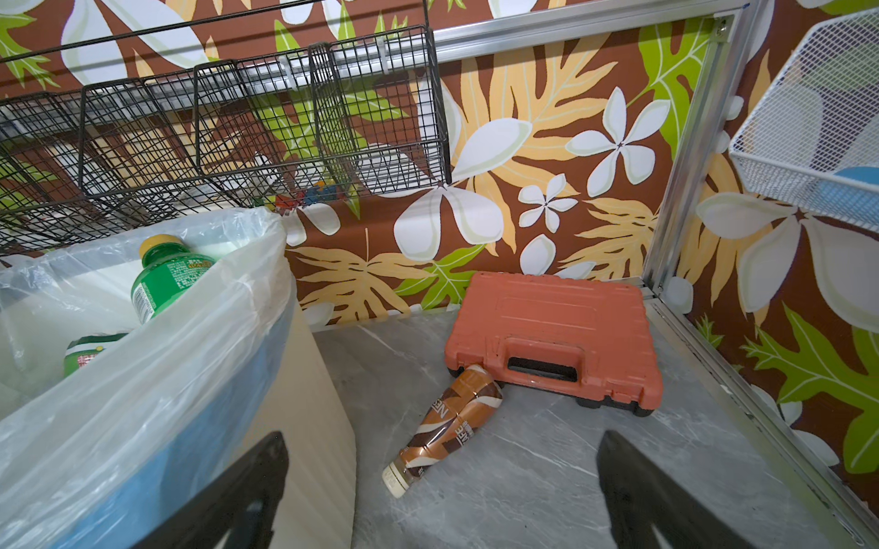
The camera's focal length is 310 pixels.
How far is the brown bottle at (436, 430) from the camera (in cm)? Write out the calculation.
Physical size ~ 4.8 cm
Edge pixels: (424, 419), (456, 449)
Apparent size = sqrt((456 - 424)**2 + (449 - 419)**2) = 44 px
Distance = focal length * physical size / apparent size = 310 * 4.8 / 44 = 33.8 cm
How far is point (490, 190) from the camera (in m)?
0.487
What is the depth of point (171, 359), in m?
0.128
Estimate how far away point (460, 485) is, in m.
0.353
